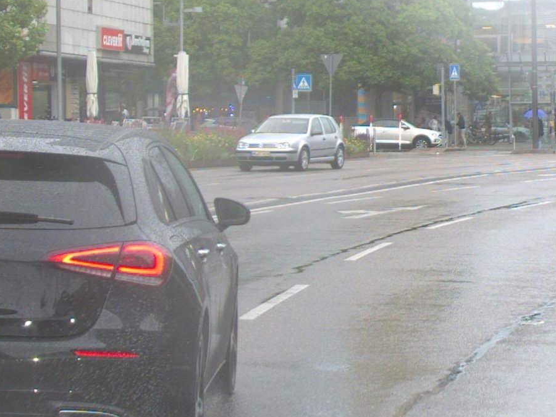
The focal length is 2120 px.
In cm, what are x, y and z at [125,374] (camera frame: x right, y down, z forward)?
(-53, 58, 746)

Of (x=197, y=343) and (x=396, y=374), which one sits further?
(x=396, y=374)

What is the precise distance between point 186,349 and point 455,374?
518 cm

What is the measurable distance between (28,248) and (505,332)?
7.83 m

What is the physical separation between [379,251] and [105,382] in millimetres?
15600

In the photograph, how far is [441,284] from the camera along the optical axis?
18.6m

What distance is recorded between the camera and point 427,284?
60.6 ft

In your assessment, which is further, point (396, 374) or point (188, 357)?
point (396, 374)

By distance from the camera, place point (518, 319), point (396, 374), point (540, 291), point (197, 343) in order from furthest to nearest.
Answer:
point (540, 291), point (518, 319), point (396, 374), point (197, 343)

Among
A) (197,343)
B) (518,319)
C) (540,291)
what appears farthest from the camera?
(540,291)

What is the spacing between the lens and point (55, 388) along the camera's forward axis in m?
7.55

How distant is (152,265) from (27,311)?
47cm

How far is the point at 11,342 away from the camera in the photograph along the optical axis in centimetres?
757

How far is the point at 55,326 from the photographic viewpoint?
754 centimetres

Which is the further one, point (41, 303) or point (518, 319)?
point (518, 319)

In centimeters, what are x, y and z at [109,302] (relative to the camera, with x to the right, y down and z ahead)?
(-59, 33, 745)

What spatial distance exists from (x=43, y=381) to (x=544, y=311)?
30.7 ft

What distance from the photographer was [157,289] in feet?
25.3

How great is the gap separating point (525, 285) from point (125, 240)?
11.6 meters

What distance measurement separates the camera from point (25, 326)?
758 centimetres

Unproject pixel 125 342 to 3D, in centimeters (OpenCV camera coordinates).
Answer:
(-54, 47, 753)

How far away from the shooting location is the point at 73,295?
759 cm

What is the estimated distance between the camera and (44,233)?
25.0 ft
